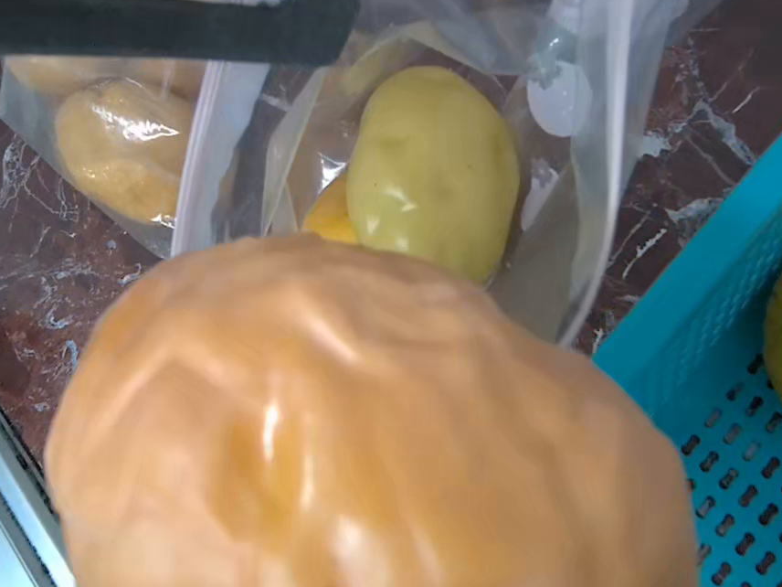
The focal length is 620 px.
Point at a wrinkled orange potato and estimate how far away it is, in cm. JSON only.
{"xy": [371, 501], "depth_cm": 5.5}
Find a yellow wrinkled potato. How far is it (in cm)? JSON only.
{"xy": [121, 124], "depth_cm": 30.9}
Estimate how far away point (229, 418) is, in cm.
6.0
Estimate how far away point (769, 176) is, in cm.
20.2
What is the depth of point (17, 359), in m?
0.362
